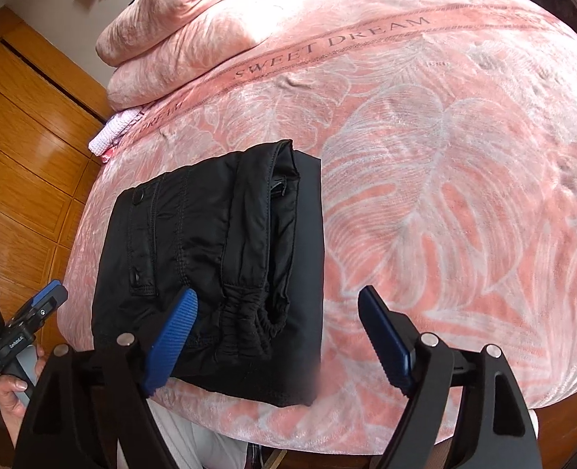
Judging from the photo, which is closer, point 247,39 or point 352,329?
point 352,329

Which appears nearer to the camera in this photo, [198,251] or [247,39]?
[198,251]

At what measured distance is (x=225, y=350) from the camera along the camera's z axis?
0.156 metres

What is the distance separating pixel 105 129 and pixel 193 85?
43.9cm

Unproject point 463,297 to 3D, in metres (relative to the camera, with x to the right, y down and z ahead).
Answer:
(0.131, 0.048, 0.148)

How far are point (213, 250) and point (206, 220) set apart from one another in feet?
0.081

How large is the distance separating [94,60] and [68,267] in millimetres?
2193

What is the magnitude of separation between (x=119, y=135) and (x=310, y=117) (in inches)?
32.79

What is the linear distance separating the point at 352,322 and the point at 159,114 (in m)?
0.736

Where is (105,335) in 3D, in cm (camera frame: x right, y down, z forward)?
(-21.5, 12.2, 21.7)

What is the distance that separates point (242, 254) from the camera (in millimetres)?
162

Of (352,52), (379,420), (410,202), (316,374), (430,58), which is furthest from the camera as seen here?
(352,52)

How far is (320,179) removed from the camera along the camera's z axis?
0.239 m

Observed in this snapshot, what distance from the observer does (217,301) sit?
165mm

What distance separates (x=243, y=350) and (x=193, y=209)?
115mm

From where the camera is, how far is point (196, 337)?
0.165 metres

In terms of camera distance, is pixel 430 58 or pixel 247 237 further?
pixel 430 58

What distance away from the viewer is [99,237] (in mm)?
480

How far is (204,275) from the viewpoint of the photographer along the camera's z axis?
173mm

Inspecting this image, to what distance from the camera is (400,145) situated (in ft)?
0.732

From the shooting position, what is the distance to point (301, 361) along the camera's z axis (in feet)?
0.543

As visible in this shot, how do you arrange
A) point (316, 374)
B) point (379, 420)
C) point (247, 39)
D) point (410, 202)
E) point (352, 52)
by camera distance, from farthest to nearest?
point (247, 39), point (352, 52), point (410, 202), point (316, 374), point (379, 420)

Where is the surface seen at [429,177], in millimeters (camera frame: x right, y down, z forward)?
(130, -51, 197)
